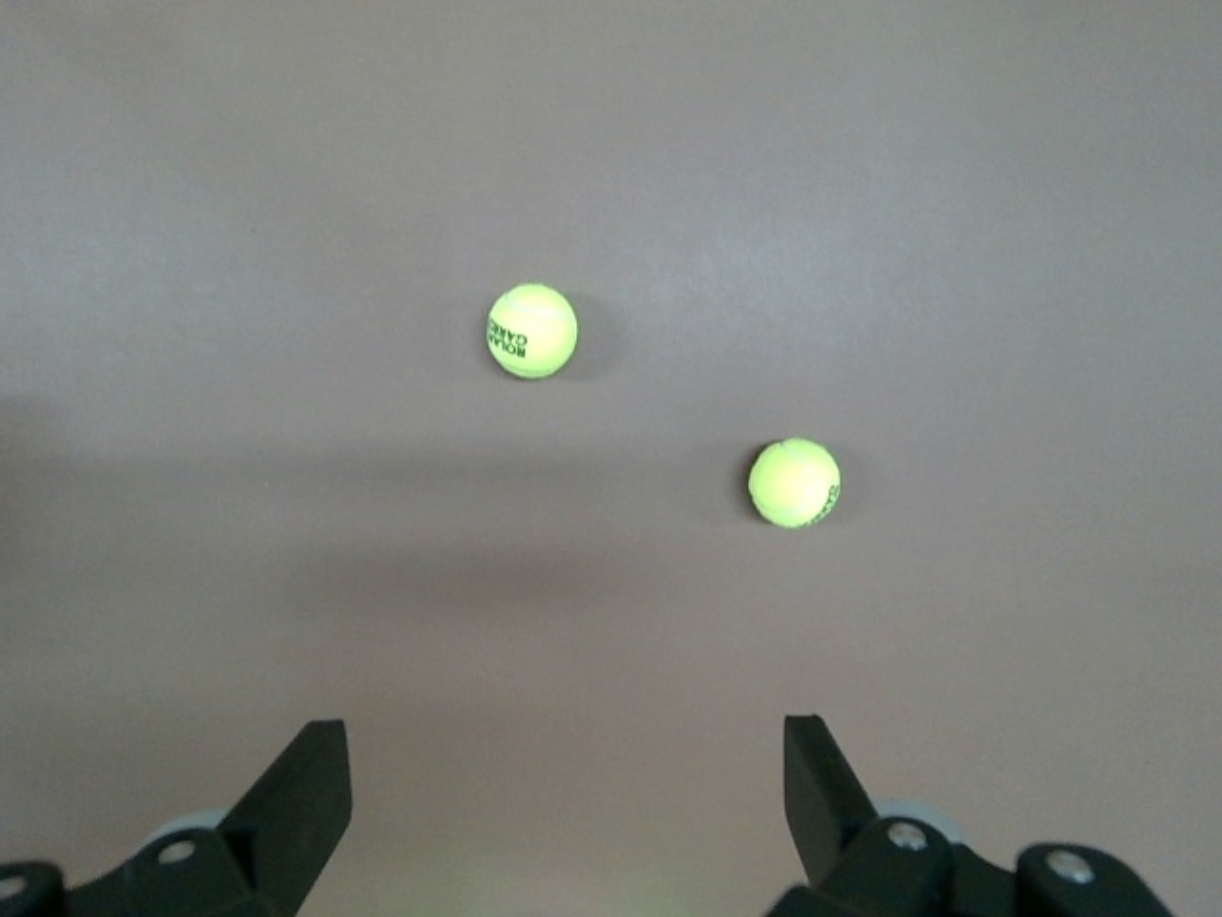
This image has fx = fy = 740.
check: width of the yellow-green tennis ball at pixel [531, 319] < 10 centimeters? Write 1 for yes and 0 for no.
1

